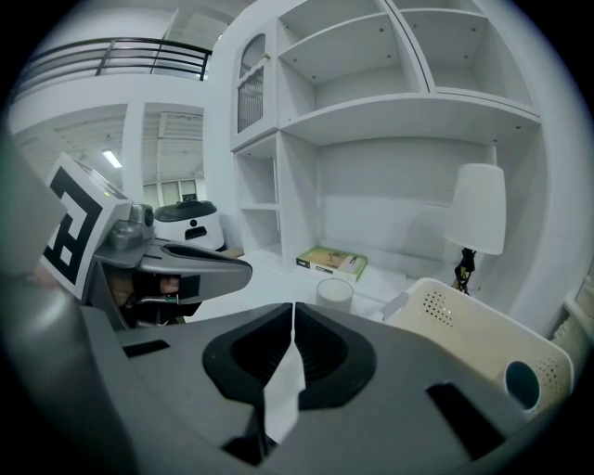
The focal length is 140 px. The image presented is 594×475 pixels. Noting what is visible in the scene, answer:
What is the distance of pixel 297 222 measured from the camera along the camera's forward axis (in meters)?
0.530

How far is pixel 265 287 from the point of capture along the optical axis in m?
0.446

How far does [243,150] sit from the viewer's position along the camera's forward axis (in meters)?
0.510

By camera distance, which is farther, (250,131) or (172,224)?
(172,224)

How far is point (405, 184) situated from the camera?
1.342 feet

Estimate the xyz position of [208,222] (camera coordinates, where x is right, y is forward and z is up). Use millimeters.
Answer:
(-701, 996, 104)

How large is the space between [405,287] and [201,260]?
54.2 centimetres

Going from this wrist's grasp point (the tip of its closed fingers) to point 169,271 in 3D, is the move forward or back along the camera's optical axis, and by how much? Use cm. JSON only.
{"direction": "back", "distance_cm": 3.2}

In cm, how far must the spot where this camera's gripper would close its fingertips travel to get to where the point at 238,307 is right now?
33.4

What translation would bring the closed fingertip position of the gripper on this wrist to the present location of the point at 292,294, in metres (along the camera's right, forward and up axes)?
(-0.007, 0.304, -0.129)

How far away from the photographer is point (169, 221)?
760 millimetres

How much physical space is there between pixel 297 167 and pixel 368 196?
0.292 meters

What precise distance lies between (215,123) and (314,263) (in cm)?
165.0

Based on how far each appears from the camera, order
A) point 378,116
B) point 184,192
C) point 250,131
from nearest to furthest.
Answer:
point 378,116 < point 250,131 < point 184,192

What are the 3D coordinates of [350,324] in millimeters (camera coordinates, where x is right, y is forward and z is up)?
(30, 68, -50)

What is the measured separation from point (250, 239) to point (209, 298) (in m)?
0.610

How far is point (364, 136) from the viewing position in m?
0.415

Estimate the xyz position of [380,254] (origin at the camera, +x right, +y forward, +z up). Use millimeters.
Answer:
(331, 505, -76)

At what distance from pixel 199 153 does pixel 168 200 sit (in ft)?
7.084

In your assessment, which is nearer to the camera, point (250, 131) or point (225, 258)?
point (225, 258)

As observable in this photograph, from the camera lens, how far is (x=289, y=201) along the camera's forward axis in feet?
1.552

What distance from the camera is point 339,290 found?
0.292 metres

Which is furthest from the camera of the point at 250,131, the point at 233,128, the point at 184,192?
the point at 184,192

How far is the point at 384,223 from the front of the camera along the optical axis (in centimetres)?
48.9

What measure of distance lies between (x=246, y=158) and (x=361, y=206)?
557 mm

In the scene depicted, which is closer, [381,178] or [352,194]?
[381,178]

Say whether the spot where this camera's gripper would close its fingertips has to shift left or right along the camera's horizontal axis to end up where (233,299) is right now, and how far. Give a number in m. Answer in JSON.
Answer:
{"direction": "left", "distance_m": 0.189}
